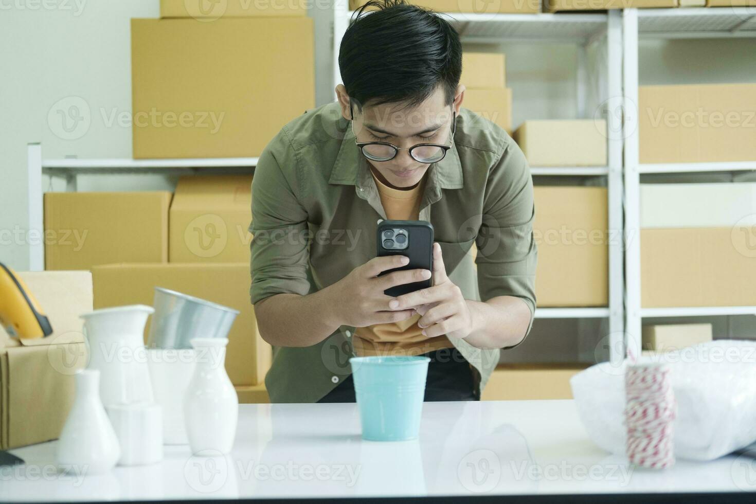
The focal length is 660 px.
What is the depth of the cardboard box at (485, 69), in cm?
203.9
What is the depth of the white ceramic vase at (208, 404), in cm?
69.7
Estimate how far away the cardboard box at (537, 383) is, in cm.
201.0
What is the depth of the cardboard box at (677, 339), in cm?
210.7
